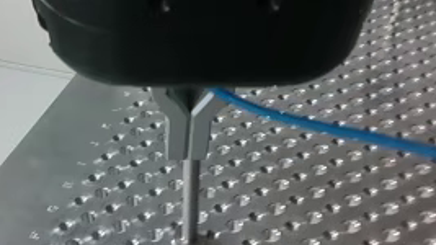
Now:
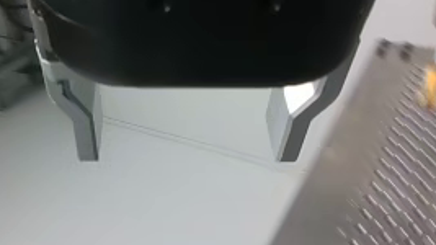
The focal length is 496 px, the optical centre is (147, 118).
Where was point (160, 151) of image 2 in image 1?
[17, 83]
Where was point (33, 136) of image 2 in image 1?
out of view
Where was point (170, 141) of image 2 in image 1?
[28, 72]
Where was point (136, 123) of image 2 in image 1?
out of view
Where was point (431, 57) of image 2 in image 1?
out of view
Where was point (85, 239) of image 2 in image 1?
out of view
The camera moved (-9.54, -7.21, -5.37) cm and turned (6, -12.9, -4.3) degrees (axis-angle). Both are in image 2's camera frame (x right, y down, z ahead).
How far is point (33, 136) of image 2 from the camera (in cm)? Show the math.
Match in image 1: out of view, so can't triangulate
Depth ≈ 188.9 cm
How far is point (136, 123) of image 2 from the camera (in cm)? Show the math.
Match in image 1: out of view, so can't triangulate
Depth ≈ 182.5 cm
